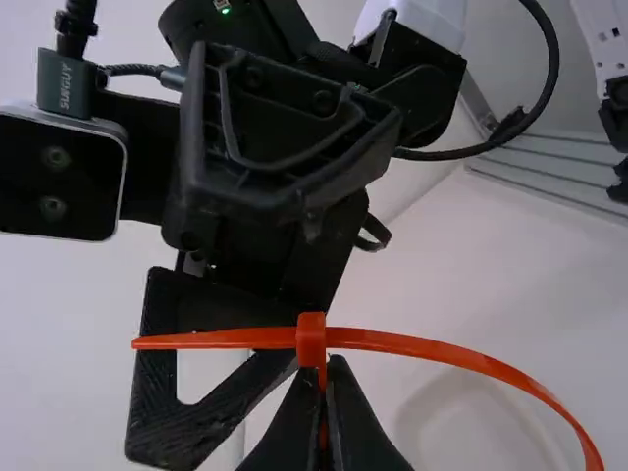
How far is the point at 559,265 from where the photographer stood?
50.8cm

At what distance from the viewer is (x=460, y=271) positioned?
63.7cm

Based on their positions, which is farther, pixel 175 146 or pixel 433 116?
pixel 433 116

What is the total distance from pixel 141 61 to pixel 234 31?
0.699 metres

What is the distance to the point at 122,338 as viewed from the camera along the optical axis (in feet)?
2.113

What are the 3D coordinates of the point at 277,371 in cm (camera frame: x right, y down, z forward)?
(-1.4, 4.0, 11.5)

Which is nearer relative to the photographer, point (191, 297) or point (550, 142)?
point (191, 297)

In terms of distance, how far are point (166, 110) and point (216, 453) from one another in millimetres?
648

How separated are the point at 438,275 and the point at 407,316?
93 mm

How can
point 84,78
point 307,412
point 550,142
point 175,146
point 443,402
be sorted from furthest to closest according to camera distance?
point 550,142
point 443,402
point 175,146
point 84,78
point 307,412

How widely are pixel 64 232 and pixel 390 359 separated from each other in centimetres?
53.2

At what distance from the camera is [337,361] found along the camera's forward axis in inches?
3.46

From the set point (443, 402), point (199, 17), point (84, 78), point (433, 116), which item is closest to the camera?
point (84, 78)

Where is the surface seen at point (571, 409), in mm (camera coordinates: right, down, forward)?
(243, 166, 370)

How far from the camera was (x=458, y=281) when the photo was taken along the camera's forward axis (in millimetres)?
622

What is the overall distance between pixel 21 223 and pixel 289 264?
3.79 inches

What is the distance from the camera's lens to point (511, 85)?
32.03 inches

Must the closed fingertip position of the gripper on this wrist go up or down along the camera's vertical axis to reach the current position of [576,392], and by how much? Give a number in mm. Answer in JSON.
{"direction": "down", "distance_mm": 119}

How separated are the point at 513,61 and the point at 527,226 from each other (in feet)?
1.335

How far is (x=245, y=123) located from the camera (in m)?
0.112

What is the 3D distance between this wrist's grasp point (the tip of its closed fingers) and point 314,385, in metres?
0.018

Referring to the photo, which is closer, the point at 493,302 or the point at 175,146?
the point at 175,146

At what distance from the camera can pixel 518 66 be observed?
0.799 metres

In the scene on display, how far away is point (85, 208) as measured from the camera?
0.139 m

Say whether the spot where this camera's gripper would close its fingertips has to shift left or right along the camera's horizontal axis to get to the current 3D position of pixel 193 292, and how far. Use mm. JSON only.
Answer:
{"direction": "left", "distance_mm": 46}

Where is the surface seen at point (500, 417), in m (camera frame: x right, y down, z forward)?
(0.192, 0.192, 0.409)

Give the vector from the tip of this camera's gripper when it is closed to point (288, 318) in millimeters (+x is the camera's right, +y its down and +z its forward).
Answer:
(-13, -5, 49)
